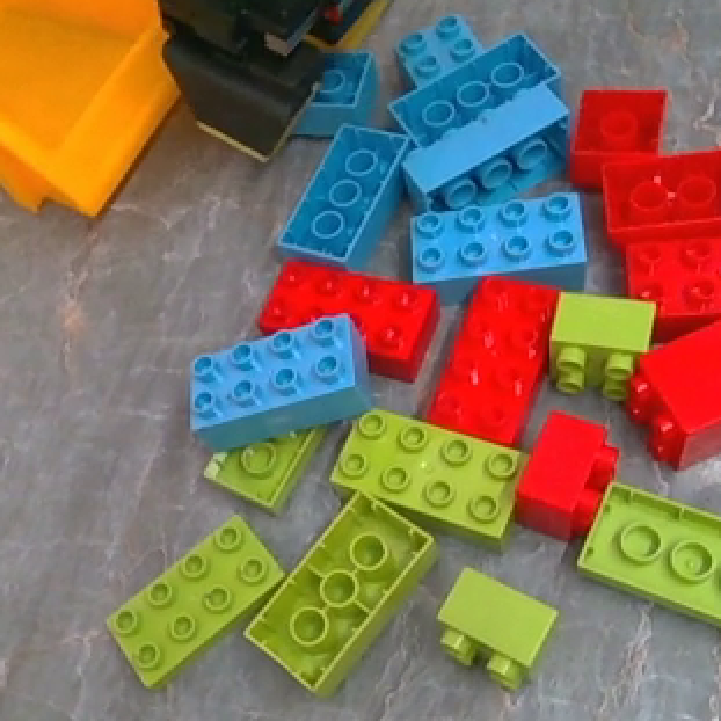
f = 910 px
Which direction, right or left, is a sideways-moving arm going if it passes over the studs-up lime lego at (228, 576) before the green lego at (712, 569)? right
If someone named the wrong side of the green lego at (712, 569) for the studs-up lime lego at (228, 576) from the camera's view, which side would a correction say: right or left? left
